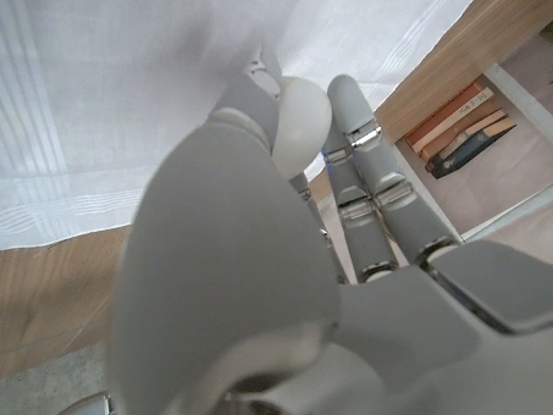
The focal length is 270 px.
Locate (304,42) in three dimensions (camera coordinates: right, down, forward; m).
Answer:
(0.021, -0.115, 0.211)

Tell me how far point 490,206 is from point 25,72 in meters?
0.53

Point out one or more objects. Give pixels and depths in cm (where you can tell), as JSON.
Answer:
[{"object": "napkin", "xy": [72, 100], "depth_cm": 16.2}, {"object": "white ball", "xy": [304, 119]}]

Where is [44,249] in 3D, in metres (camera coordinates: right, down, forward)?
(-0.237, 0.040, 0.274)

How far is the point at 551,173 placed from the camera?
37.0 cm

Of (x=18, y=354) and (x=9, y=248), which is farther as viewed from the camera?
(x=18, y=354)

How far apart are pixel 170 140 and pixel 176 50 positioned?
0.248 feet

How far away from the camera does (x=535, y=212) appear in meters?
0.38

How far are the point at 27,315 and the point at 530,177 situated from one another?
0.74 metres

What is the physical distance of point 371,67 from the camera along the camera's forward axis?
278mm

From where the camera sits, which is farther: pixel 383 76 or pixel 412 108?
pixel 412 108

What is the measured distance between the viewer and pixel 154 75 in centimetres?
17.4

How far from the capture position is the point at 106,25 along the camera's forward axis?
140 millimetres

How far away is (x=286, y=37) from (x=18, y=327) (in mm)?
531

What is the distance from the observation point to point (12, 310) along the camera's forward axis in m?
0.35

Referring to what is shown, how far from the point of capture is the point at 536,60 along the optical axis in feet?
1.26

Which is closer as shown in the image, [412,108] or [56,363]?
[412,108]

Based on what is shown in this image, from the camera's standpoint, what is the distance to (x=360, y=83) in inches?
11.52
